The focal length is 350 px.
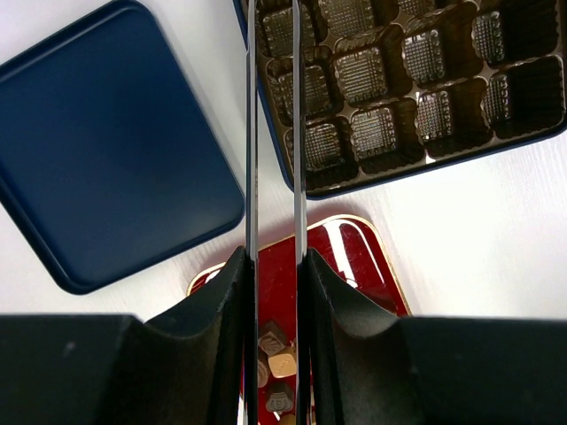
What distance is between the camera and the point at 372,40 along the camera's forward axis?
23.2cm

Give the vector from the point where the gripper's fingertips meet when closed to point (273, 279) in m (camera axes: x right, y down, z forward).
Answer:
(-0.006, 0.038, 0.152)

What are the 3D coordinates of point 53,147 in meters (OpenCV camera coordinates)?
(-0.189, -0.055, 0.282)

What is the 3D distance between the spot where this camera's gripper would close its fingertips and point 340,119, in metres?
0.125

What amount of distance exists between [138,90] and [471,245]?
296mm

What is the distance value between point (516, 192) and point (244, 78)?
23.2 cm

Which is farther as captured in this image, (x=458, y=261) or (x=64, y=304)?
(x=64, y=304)

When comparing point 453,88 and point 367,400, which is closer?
point 367,400

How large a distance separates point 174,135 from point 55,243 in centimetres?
14.7

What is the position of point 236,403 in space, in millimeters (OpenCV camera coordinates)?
(-13, 51, 94)

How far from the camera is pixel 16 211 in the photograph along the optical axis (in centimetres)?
29.3

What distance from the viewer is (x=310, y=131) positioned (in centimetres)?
26.3

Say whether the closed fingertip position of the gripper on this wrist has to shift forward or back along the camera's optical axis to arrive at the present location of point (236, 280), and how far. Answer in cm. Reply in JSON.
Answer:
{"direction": "back", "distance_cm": 4.5}

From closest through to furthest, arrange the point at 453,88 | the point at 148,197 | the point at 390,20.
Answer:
1. the point at 390,20
2. the point at 453,88
3. the point at 148,197

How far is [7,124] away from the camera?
0.278 meters

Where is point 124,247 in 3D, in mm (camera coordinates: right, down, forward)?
(-139, 29, 301)

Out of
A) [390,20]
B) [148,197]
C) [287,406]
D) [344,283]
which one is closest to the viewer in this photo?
[344,283]

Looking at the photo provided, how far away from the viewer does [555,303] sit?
0.297m

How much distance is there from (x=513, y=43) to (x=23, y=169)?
38.6cm

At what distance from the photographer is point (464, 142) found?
23.2 centimetres

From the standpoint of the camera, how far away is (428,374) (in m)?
0.034

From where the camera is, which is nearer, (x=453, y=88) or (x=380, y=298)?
(x=453, y=88)

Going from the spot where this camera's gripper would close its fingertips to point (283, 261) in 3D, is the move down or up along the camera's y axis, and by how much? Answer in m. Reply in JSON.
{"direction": "down", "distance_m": 0.022}

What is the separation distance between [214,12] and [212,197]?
0.450 feet

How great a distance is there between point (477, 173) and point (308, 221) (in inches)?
5.44

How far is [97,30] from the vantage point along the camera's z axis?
0.843ft

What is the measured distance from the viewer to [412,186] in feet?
0.911
